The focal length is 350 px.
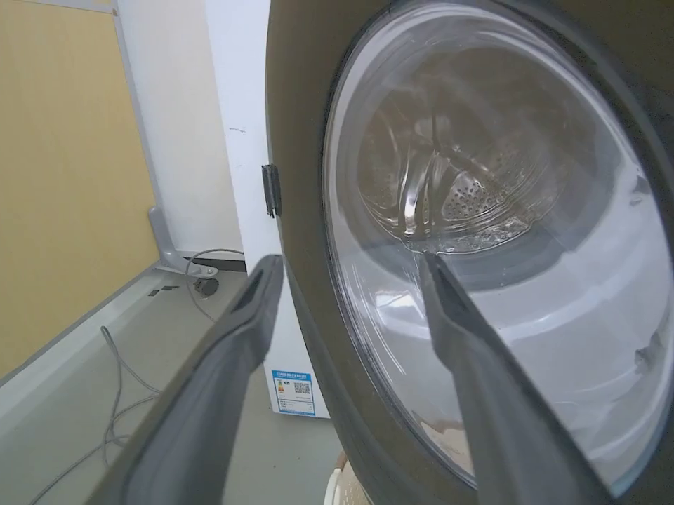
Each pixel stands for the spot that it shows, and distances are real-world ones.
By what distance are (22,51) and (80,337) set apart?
658 millimetres

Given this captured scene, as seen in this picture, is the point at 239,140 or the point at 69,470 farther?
the point at 69,470

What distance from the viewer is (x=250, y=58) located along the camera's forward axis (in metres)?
0.370

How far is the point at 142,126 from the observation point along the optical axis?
0.996 metres

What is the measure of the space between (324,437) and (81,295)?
70.1 cm

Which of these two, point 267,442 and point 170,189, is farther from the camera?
point 170,189

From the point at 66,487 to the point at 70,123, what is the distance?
2.432 ft

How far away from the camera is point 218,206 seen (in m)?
1.088

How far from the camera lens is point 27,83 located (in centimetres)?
69.0

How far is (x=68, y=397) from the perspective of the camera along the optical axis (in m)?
0.769

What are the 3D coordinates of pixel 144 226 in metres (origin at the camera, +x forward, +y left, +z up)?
(1.052, 0.575, 0.076)

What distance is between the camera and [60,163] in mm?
786

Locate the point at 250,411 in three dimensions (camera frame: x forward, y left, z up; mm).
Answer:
(697, 171, -317)

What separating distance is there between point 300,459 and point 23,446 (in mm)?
542

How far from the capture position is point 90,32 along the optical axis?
799mm

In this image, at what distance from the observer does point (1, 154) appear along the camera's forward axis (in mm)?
666

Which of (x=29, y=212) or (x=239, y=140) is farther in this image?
(x=29, y=212)

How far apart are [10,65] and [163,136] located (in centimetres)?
37.7

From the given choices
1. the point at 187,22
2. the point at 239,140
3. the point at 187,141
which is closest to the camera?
the point at 239,140

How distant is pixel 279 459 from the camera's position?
610 millimetres

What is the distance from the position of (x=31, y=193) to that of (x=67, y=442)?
50.9 cm

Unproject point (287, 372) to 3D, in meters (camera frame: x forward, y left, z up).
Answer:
(0.596, 0.085, -0.206)

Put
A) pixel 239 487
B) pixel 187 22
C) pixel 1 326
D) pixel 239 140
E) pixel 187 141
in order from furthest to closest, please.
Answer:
pixel 187 141, pixel 187 22, pixel 1 326, pixel 239 487, pixel 239 140
